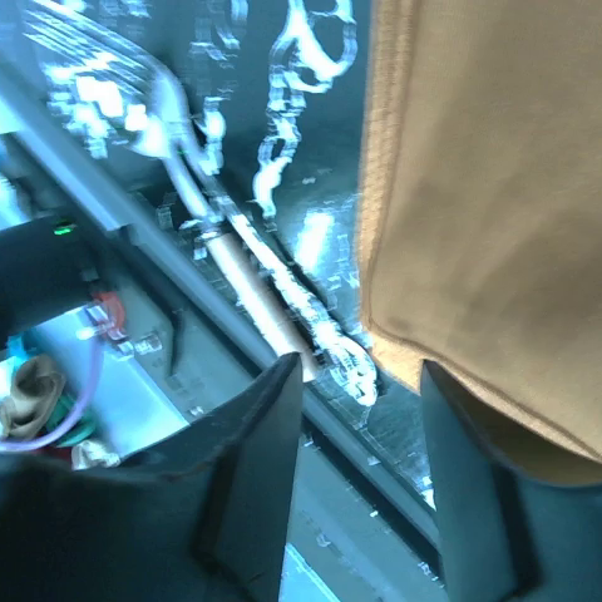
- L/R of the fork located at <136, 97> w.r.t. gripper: left
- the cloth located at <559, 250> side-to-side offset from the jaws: right: 2.1 in
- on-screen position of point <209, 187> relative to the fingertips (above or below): above
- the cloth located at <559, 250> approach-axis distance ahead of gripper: 0.4 in
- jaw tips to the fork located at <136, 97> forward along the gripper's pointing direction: 5.0 in
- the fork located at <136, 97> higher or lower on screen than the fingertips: higher
